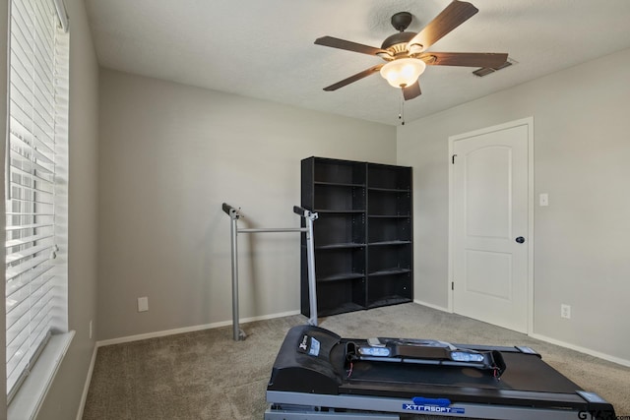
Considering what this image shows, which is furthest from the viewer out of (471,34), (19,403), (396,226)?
(396,226)

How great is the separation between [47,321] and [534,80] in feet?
13.7

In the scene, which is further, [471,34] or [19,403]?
[471,34]

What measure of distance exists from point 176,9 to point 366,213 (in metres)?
2.82

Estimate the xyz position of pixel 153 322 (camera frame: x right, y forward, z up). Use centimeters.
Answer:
(-155, 313, -107)

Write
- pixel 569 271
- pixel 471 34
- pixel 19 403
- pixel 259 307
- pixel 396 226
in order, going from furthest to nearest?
pixel 396 226 → pixel 259 307 → pixel 569 271 → pixel 471 34 → pixel 19 403

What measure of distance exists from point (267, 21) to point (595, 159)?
2912 millimetres

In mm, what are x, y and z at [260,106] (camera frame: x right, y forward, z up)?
(-622, 3721, 1178)

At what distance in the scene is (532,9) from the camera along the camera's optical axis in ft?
6.89

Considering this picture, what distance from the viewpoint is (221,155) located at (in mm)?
3488

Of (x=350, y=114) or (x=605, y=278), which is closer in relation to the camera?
(x=605, y=278)

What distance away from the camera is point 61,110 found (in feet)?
5.41

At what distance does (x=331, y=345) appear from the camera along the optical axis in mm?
2246

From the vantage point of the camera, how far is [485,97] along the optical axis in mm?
3619

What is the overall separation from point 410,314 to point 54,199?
11.7 ft

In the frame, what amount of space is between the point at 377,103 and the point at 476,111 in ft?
3.68

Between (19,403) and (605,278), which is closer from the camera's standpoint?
(19,403)

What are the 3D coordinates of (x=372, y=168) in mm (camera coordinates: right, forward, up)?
(782, 4434, 561)

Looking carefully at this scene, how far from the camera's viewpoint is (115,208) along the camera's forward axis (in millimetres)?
2977

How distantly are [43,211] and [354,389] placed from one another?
1791mm

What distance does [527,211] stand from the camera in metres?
3.27

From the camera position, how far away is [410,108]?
4.02 m

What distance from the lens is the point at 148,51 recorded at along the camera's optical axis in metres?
2.66
